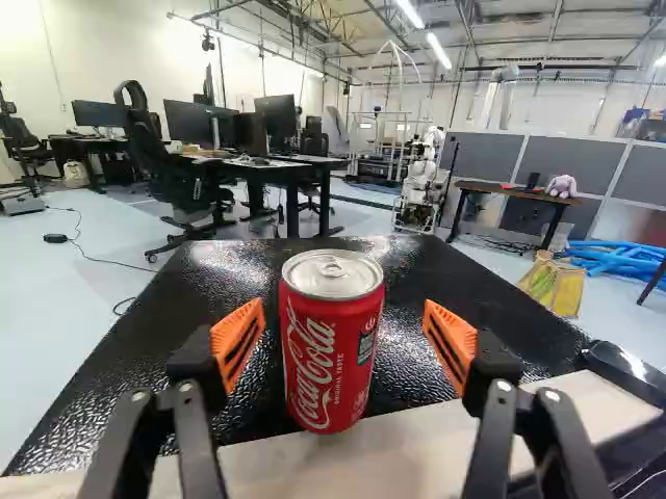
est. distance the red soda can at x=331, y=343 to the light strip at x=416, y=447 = 4 in
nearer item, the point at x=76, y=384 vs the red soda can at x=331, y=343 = The red soda can at x=331, y=343
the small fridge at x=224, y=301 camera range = 11 in
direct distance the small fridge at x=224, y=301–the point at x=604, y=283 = 123 in
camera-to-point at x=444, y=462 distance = 6 in
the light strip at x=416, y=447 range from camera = 6 in
